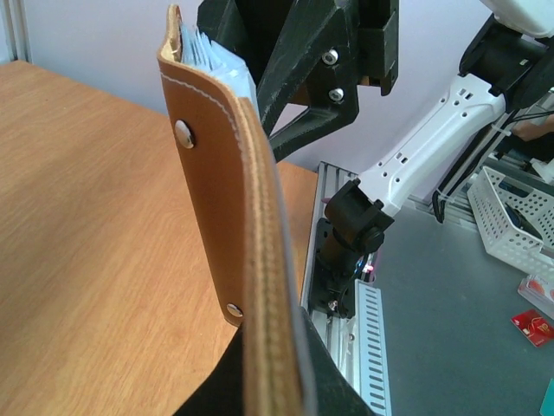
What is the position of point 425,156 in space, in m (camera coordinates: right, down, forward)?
(0.190, -0.062, 0.425)

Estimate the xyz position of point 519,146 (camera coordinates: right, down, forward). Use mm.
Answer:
(906, -216, 1237)

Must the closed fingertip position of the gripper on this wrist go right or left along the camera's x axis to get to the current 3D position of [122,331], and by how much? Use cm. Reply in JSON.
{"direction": "left", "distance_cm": 17.2}

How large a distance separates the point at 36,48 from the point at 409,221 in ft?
2.96

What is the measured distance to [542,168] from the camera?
1173mm

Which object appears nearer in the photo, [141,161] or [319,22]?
[319,22]

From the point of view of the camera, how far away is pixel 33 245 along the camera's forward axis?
422 millimetres

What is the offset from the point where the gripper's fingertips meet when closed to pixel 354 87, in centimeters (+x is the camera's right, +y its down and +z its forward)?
(3.9, -9.2, 7.1)

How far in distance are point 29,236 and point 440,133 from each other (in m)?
0.54

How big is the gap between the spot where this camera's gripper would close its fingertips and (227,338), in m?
0.35

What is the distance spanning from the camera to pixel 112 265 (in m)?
0.44

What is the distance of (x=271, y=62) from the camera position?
0.14 metres

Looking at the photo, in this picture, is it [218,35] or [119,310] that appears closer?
[218,35]

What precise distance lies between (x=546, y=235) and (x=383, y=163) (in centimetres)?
64.5

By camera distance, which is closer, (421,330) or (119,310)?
(119,310)

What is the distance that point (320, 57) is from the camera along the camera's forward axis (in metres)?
0.14

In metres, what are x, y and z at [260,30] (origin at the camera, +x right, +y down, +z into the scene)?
(-0.007, -0.087, 0.168)

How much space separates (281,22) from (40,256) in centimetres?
41.6

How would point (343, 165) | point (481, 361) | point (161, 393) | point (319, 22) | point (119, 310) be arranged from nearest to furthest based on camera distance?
point (319, 22) < point (161, 393) < point (119, 310) < point (481, 361) < point (343, 165)

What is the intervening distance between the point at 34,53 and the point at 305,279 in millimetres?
775

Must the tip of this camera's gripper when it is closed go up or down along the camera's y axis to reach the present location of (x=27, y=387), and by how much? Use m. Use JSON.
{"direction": "down", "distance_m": 0.137}

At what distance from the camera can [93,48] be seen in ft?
2.37

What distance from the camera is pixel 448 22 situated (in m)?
0.59

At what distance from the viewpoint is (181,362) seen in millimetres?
375

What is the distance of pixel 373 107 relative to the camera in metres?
0.71

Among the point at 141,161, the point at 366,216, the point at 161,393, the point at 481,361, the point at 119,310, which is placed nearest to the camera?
the point at 161,393

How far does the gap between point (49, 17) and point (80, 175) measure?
41.3 cm
